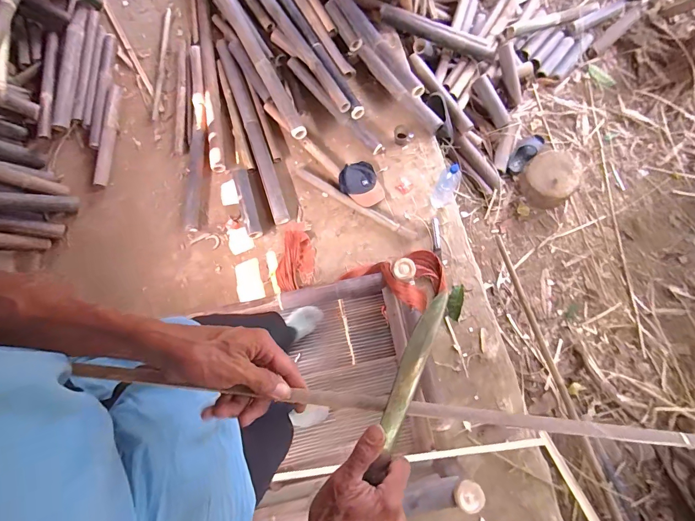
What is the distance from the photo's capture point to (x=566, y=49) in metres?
1.966

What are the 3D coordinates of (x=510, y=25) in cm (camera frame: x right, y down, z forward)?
(89.1, -128.9, 195.8)

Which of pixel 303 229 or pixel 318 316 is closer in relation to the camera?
pixel 318 316

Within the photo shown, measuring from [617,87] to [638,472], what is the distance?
1.907 metres

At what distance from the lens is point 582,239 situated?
1.794 meters

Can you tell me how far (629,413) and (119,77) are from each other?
2.913m

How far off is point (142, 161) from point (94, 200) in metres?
0.295

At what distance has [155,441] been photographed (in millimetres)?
386

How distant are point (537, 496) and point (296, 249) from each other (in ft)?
4.506

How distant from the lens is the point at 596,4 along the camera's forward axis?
2.018 meters

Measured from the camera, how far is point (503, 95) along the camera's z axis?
195.7cm

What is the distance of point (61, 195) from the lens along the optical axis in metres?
1.690

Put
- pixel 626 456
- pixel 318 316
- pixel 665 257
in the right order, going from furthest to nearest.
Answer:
pixel 665 257 > pixel 626 456 > pixel 318 316

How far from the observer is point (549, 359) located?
169.2cm

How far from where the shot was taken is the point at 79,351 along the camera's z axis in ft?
1.066

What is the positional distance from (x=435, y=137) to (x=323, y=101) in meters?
0.572

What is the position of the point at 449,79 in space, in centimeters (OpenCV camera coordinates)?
(55.0, -98.0, 193.8)

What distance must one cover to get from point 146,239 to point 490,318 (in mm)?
1635

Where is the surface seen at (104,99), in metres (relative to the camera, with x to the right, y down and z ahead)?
(-1.246, -0.823, 1.833)

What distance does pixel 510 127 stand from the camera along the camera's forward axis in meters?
1.878

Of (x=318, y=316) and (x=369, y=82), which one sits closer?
(x=318, y=316)

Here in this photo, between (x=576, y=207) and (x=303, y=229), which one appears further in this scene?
(x=576, y=207)

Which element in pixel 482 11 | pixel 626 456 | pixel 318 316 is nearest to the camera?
pixel 318 316
